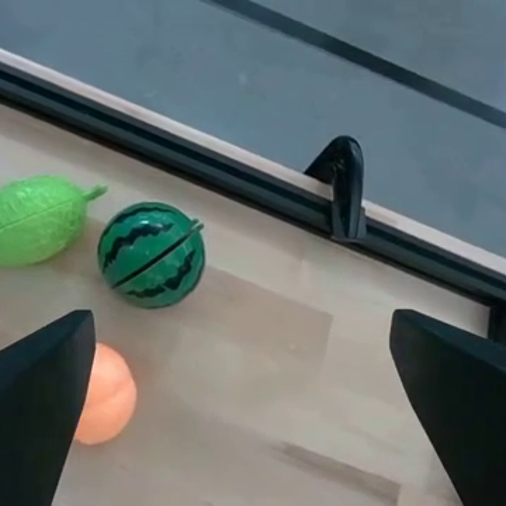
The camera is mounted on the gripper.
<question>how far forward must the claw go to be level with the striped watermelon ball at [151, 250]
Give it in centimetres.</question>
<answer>13.1</answer>
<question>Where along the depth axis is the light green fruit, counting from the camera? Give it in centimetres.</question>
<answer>25.1</answer>
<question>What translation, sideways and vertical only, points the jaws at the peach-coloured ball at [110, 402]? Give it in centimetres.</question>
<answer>6.3 left, then 9.9 down</answer>
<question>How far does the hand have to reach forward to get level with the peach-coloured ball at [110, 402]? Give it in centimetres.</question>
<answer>9.6</answer>
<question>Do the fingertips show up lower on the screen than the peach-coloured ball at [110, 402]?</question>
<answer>no</answer>
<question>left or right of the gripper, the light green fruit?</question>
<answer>left</answer>
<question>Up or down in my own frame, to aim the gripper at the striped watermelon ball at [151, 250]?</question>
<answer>down</answer>
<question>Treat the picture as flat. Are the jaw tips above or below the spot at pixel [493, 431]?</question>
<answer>above</answer>
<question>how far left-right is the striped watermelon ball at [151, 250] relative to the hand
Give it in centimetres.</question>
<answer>4.3 left</answer>
